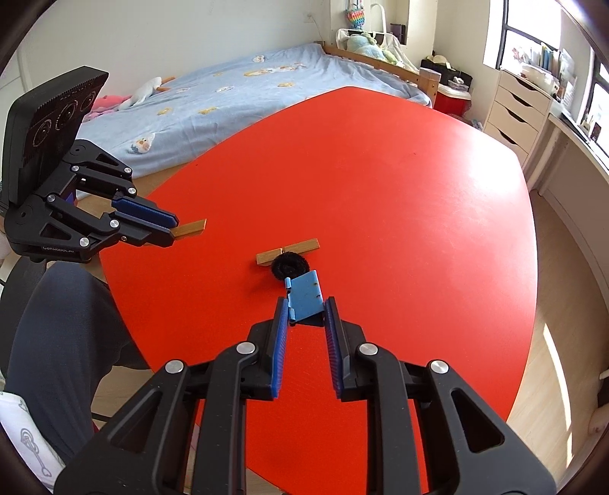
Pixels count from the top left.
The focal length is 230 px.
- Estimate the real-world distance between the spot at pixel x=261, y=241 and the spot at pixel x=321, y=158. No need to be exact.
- ~16 cm
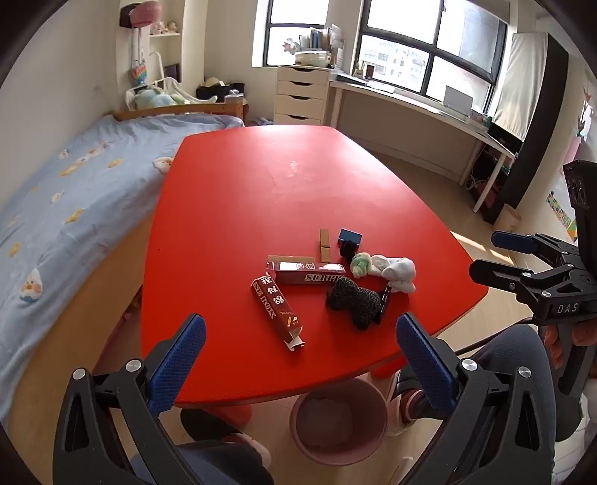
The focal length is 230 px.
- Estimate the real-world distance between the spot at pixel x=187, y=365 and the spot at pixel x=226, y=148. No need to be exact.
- ~57 cm
